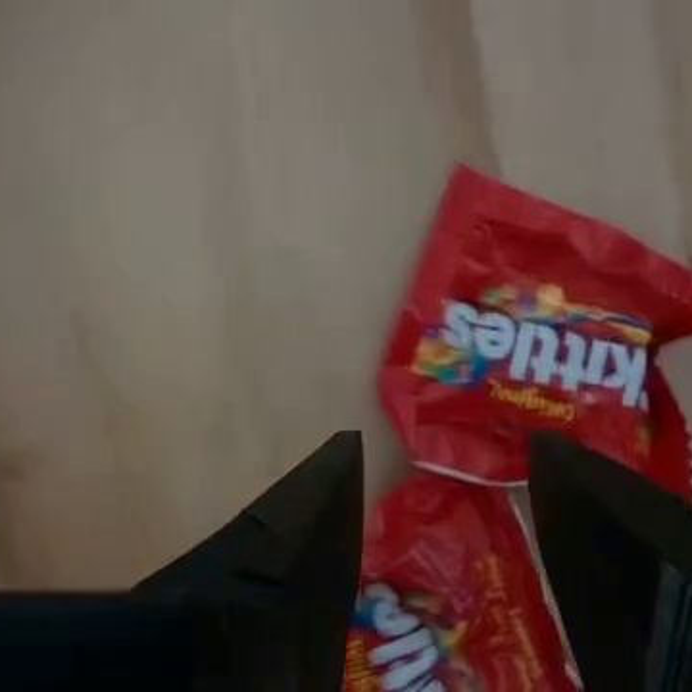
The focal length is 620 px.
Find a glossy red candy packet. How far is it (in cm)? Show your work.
Pixel: (544, 308)
Edges: (402, 304), (668, 389)
Size in pixels = √((668 - 402)² + (389 - 304)²) = 279 px
Actual size ≈ 7.0 cm
Distance from the camera = focal length · actual size / size in pixels = 620 · 7.0 / 279 = 15.6 cm
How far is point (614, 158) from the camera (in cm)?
15.9
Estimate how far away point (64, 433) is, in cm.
14.7
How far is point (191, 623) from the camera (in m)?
0.04
